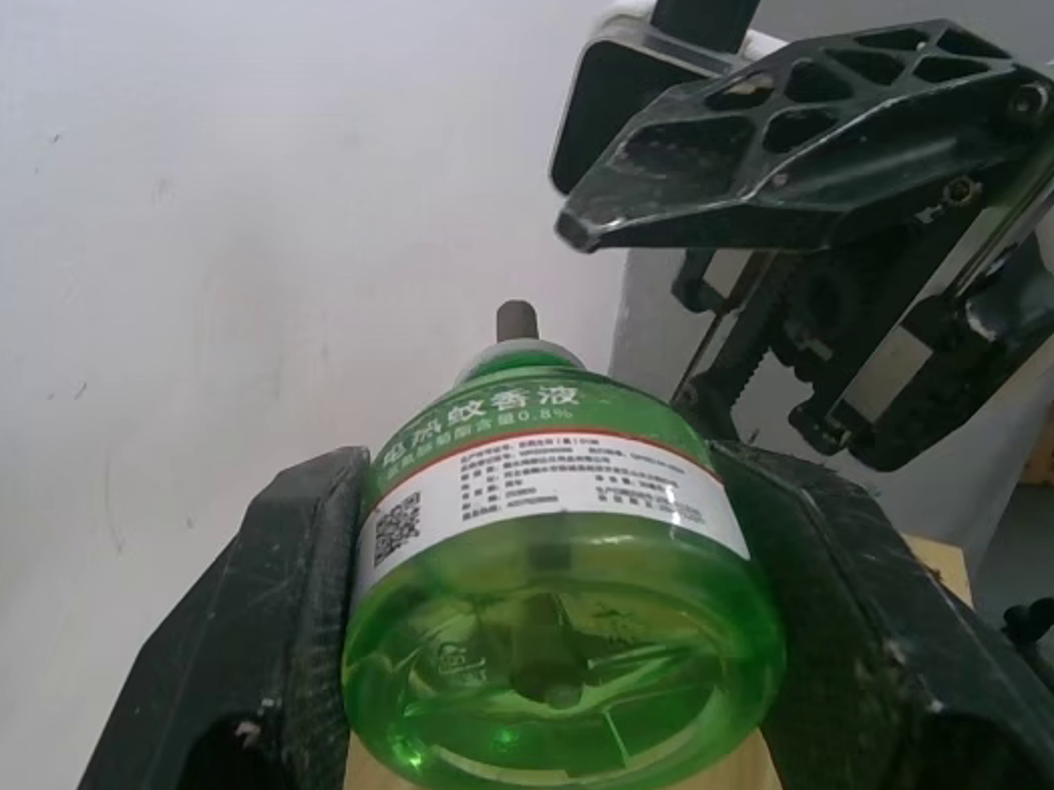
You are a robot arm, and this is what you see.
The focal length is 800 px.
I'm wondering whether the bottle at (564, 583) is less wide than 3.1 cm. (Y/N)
N
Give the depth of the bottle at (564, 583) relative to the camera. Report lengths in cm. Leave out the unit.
6.7
